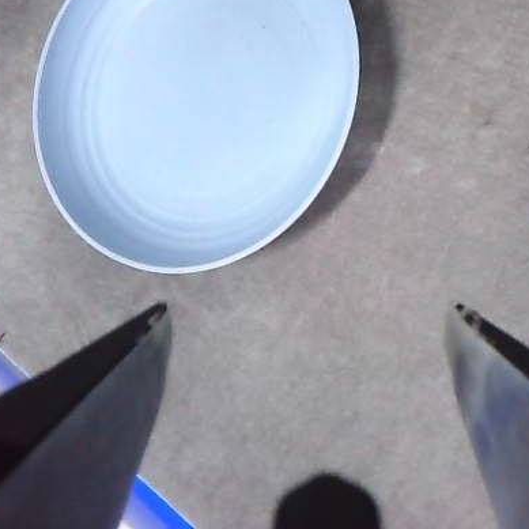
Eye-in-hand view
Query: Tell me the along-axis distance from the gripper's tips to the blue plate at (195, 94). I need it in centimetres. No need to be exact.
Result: Around 24 cm
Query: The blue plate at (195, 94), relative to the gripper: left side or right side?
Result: Left
